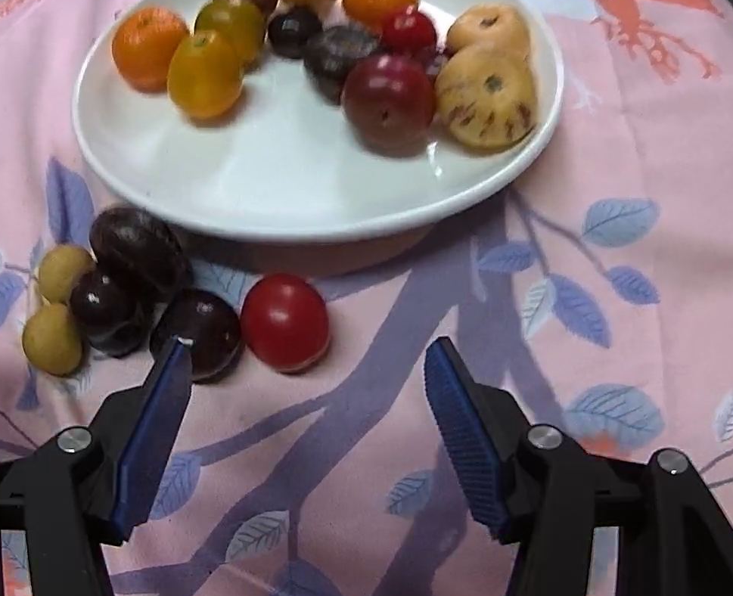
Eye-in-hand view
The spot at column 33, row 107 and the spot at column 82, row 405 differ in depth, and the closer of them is the spot at column 82, row 405.
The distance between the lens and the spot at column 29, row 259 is 0.180 metres.
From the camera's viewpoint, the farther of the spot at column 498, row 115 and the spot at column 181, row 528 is the spot at column 498, row 115.
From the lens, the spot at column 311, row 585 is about 0.132 metres away.
